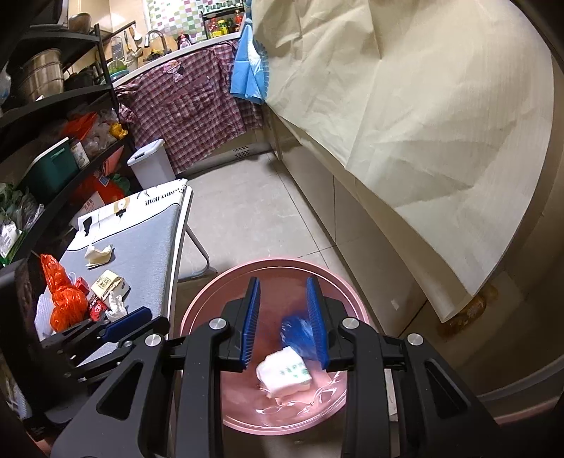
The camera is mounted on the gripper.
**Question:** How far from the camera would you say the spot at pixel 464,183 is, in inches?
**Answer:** Roughly 2.5 in from the viewpoint.

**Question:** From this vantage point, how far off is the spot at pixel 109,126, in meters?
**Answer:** 0.859 m from the camera.

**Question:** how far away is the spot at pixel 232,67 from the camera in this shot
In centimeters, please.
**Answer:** 89.2 cm from the camera.

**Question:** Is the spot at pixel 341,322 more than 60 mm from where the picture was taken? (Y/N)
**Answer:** Y.

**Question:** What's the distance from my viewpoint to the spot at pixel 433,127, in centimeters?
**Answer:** The spot at pixel 433,127 sits about 7.4 cm away.

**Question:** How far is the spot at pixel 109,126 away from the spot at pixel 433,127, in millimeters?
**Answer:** The distance is about 1457 mm.

